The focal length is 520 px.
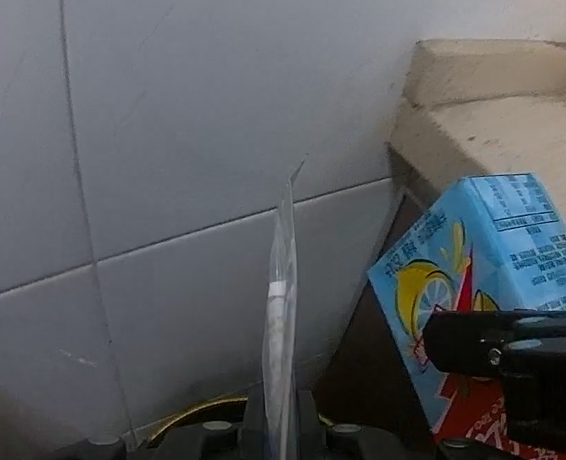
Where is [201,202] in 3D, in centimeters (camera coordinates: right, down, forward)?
(-4.8, -1.6, 30.1)

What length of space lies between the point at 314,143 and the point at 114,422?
0.297m

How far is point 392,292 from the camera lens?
176 millimetres

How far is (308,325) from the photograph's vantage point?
1.561 ft

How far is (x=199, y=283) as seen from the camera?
35.2 centimetres

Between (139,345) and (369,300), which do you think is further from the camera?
(369,300)

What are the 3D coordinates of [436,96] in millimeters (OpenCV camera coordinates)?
(98, -87, 319)

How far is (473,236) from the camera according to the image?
14.3 centimetres

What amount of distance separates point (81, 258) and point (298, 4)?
0.588 ft

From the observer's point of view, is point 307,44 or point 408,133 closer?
point 307,44

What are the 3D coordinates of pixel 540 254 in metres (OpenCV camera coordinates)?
(0.075, 0.006, 0.139)

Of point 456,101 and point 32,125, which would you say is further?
point 456,101

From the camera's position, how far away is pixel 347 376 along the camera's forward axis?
1.737ft

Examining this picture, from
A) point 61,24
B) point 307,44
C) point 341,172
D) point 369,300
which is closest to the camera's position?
point 61,24

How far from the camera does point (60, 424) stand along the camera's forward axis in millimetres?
379

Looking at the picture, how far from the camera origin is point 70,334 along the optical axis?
0.316 meters

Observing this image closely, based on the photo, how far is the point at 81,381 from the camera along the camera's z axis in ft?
1.171

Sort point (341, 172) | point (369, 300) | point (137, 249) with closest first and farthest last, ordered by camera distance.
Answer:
point (137, 249) → point (341, 172) → point (369, 300)

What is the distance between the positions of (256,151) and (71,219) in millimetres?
110

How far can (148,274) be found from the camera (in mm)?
319

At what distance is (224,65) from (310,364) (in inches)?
14.71

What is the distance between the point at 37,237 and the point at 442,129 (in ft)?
0.789

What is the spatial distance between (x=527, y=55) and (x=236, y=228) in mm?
246
